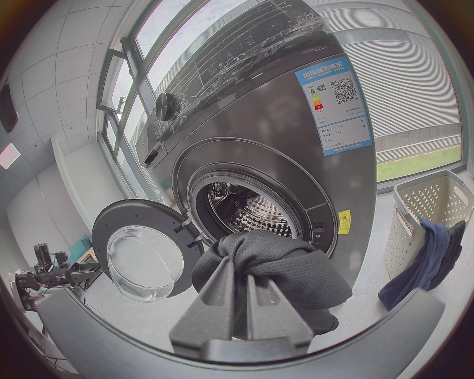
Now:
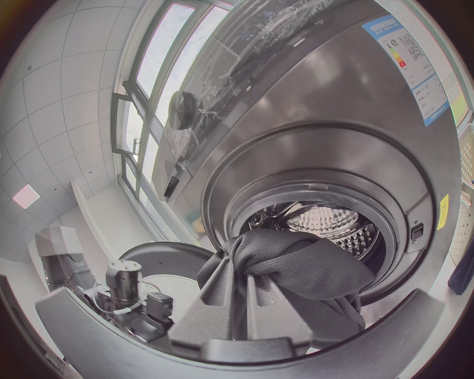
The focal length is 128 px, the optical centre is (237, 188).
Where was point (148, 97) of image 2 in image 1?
[143, 57]
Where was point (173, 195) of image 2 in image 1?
[152, 163]
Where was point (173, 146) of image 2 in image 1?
[157, 128]
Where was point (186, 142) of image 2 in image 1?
[166, 129]
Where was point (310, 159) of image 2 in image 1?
[238, 159]
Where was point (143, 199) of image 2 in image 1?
[121, 160]
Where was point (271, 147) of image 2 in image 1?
[216, 147]
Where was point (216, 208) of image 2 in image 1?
[182, 178]
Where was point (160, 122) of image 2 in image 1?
[150, 85]
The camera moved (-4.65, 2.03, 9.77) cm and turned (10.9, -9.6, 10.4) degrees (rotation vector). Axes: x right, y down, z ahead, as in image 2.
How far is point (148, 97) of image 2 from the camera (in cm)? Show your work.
Match in image 1: (143, 57)
Lens distortion: too large to triangulate
Depth by eye: about 125.7 cm
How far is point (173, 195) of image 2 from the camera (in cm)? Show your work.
Match in image 1: (152, 163)
Lens distortion: too large to triangulate
Depth by eye: about 31.0 cm
